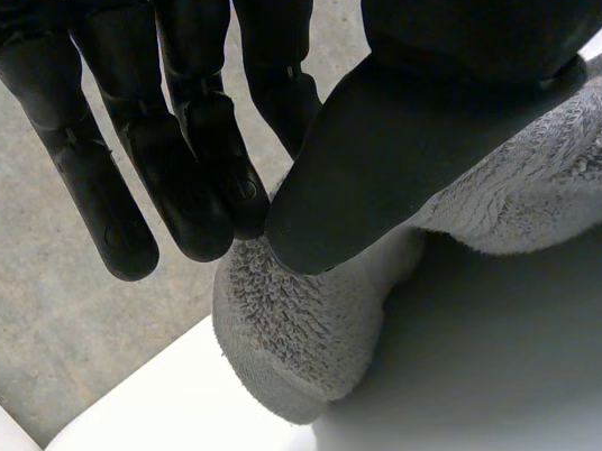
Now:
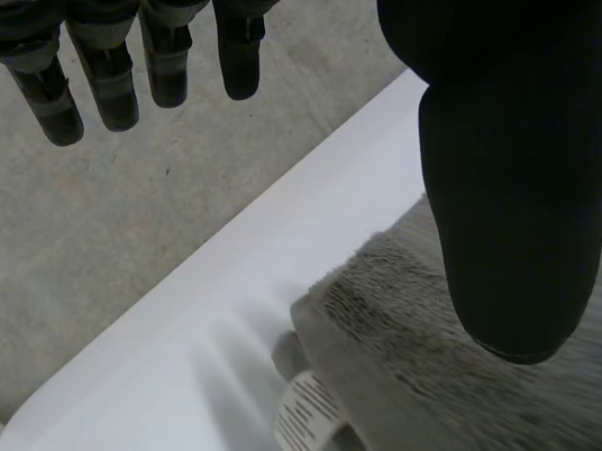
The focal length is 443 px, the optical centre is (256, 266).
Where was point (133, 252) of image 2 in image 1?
[169, 301]
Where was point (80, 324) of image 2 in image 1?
[118, 361]
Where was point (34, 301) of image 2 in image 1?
[81, 337]
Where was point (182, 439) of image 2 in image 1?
[214, 442]
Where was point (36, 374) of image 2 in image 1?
[75, 404]
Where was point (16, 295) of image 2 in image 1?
[67, 331]
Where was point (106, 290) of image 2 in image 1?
[143, 332]
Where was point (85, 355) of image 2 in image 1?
[121, 388]
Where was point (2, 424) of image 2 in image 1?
[41, 449]
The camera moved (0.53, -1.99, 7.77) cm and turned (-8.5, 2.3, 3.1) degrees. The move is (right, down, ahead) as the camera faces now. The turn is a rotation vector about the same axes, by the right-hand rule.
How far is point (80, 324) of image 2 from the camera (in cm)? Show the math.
Match in image 1: (118, 361)
Lens distortion: small
Corrected for the turn = (118, 361) rotated by (8.5, -2.3, -3.1) degrees = (105, 302)
Parallax in x = 105 - 80 = 25 px
Pixels from centre = 105 - 256 = -151 px
Depth = (focal length * move right - pixels from centre * move ahead) / parallax = (443 * 0.53 - (-151) * 7.77) / 25 = (234.79 - (-1173.27)) / 25 = 1408.06 / 25 = 56.3 cm
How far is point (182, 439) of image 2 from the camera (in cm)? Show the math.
Match in image 1: (214, 442)
Lens distortion: small
Corrected for the turn = (214, 442) rotated by (8.5, -2.3, -3.1) degrees = (206, 373)
Parallax in y = 373 - 439 = -66 px
Pixels from centre = 373 - 266 = 107 px
Depth = (focal length * move down - pixels from centre * move ahead) / parallax = (443 * (-1.99) - 107 * 7.77) / (-66) = (-881.57 - 831.39) / (-66) = -1712.96 / (-66) = 26.0 cm
